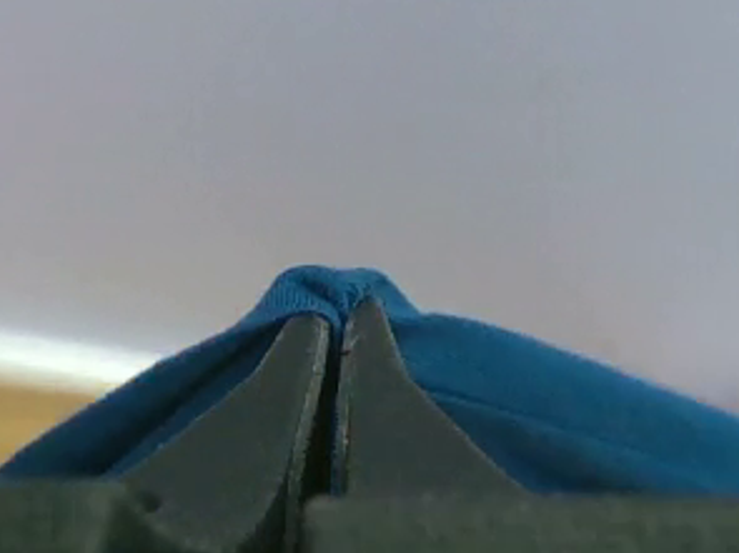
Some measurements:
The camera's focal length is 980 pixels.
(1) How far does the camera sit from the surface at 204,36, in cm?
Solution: I'd say 52.5 centimeters.
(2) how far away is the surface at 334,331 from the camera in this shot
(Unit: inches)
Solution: Somewhere near 5.1 inches.
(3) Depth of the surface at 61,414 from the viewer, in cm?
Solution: Depth: 66.9 centimeters.
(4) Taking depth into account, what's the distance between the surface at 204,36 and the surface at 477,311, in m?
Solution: approx 0.338 meters
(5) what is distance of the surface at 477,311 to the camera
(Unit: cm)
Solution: About 76.9 centimeters from the camera.
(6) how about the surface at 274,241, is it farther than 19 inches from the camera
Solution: Yes
